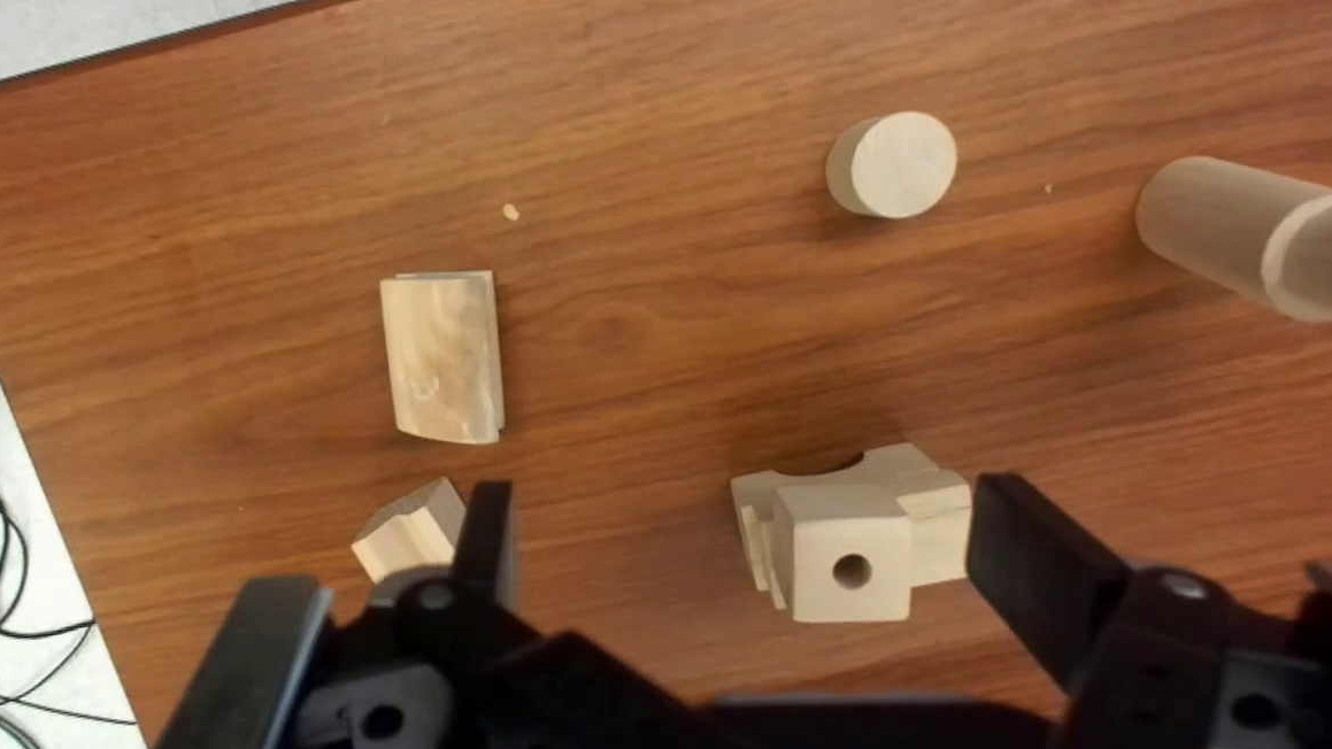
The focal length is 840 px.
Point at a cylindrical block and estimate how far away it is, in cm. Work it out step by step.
Location: (1240, 222)
Endpoints: (1231, 288), (1262, 170)
Apparent span = sqrt((1262 - 1231)^2 + (288 - 170)^2) = 122 px
Actual span ≈ 3.5 cm
Depth = focal length * actual span / apparent span = 840 * 3.5 / 122 = 24.1 cm
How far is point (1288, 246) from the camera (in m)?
0.208
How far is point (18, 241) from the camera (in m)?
0.283
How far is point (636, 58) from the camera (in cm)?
26.0
